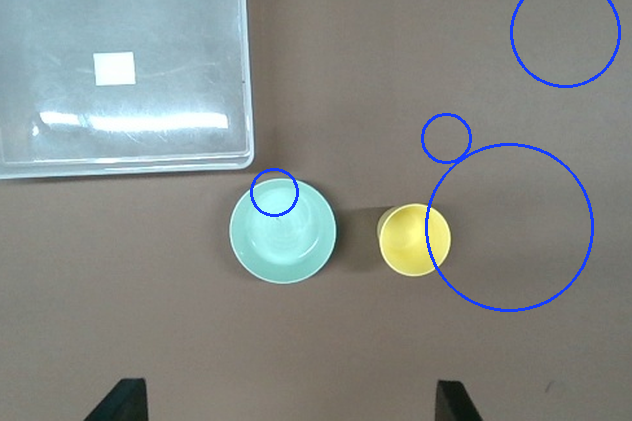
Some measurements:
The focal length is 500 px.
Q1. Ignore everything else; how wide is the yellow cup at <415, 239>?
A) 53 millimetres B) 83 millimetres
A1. B)

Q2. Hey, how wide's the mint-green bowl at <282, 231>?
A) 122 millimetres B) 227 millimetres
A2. A)

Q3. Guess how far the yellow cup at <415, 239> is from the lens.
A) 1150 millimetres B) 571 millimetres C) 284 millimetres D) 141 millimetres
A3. B)

